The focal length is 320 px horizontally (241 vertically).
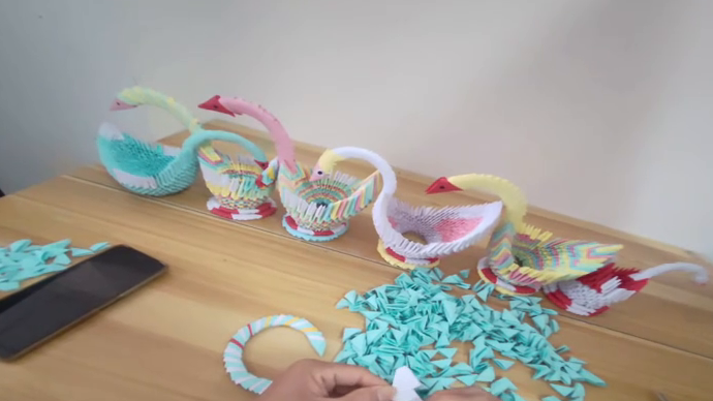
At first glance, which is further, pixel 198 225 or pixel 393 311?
pixel 198 225

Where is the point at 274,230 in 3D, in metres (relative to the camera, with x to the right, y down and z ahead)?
(-0.122, 0.058, 0.482)

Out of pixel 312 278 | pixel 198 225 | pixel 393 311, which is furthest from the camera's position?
pixel 198 225

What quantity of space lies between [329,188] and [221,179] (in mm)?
152

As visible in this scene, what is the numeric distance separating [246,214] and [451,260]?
0.334 metres

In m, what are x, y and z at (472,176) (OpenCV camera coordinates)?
(0.131, -0.034, 0.379)

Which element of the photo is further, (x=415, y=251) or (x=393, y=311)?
(x=415, y=251)

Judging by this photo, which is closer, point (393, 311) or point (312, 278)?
point (393, 311)

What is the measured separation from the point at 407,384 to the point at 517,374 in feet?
0.661

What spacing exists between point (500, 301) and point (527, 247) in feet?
0.394

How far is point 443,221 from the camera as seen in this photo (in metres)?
0.479

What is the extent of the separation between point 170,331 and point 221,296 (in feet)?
0.227

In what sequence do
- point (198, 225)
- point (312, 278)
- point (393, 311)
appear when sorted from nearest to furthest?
1. point (393, 311)
2. point (312, 278)
3. point (198, 225)

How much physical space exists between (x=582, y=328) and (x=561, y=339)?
0.180ft

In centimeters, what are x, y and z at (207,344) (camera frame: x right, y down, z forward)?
(-14.7, 18.6, 29.1)

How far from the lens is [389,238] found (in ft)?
1.373

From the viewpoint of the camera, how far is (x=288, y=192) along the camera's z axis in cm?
43.5

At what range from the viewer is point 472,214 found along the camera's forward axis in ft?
1.450

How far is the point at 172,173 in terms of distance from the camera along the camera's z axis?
45.8cm

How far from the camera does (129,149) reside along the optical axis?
0.503 metres

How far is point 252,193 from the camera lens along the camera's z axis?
0.463 m

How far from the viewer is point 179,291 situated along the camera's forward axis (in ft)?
1.156

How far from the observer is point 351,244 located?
488 mm
